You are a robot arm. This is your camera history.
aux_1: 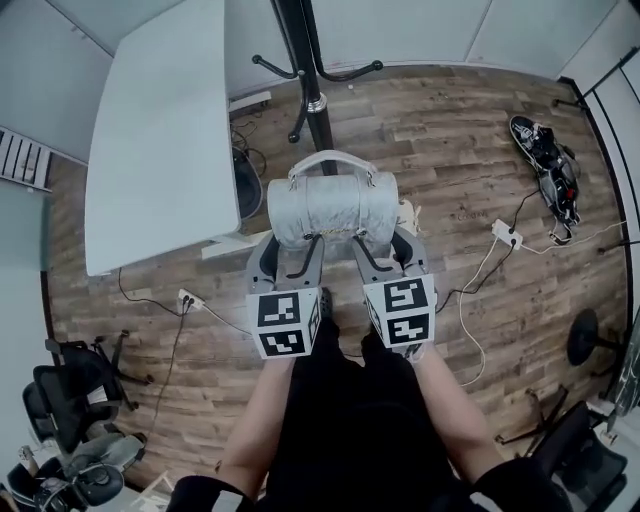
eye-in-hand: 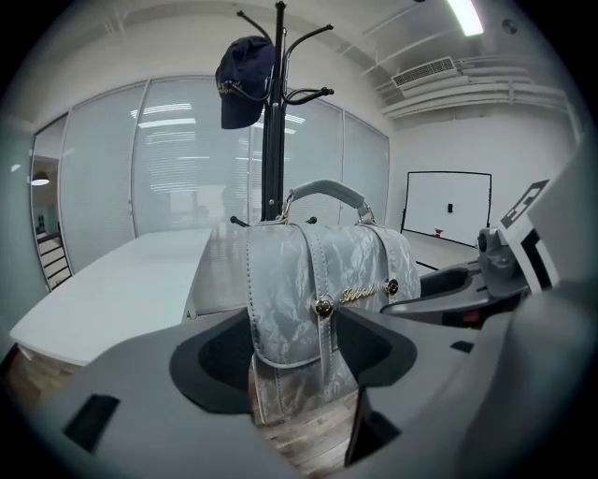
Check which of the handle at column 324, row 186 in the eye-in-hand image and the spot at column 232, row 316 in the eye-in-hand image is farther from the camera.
the handle at column 324, row 186 in the eye-in-hand image

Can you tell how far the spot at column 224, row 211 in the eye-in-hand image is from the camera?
~42.7 in

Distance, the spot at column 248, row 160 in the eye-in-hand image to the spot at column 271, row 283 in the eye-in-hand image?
~49.8 in

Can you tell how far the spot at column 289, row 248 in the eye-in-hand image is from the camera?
~3.6 in

